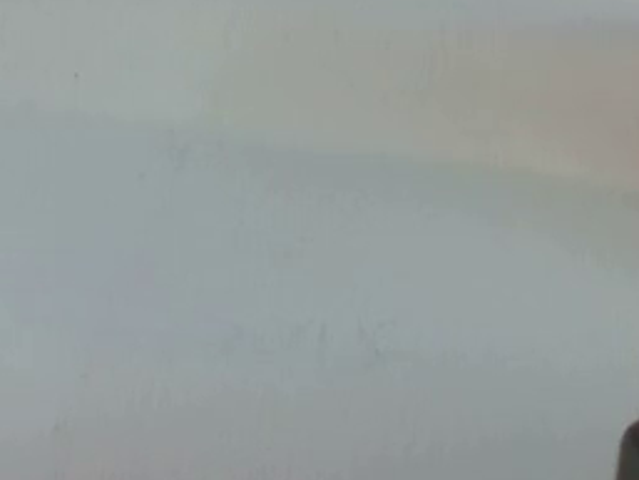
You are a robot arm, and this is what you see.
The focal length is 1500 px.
Taking depth into account, what's the distance between point 307,36 and point 530,419?
A) 150mm B) 72mm
A
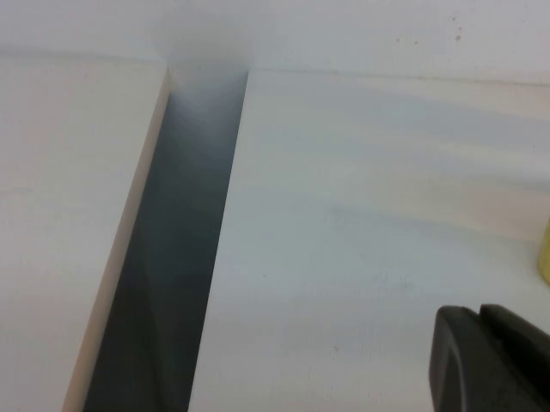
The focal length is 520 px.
Taking depth into account, what's the distance between point 261,271 and point 227,293?
A) 53mm B) 30mm
B
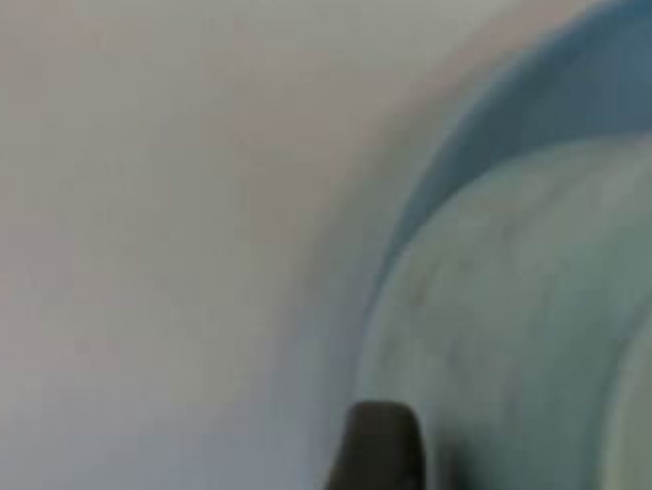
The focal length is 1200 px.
Taking depth into account, what's the distance between point 399,61 and point 167,145?
A) 55mm B) 32mm
A
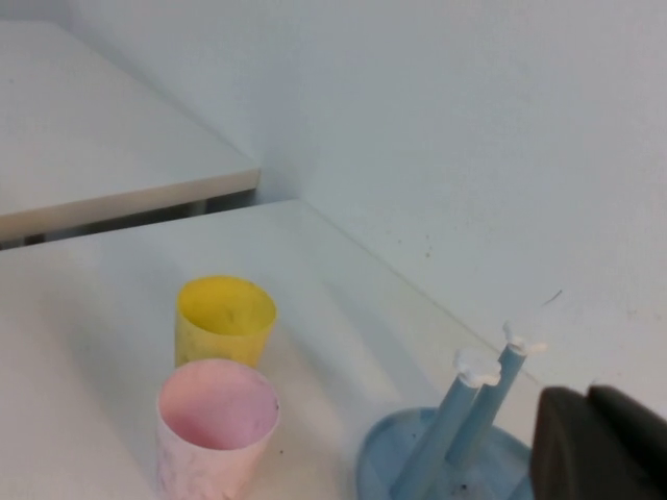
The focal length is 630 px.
Taking depth into account, what's the distance between point 468,380 and point 89,191?
A) 530mm B) 378mm C) 269mm
A
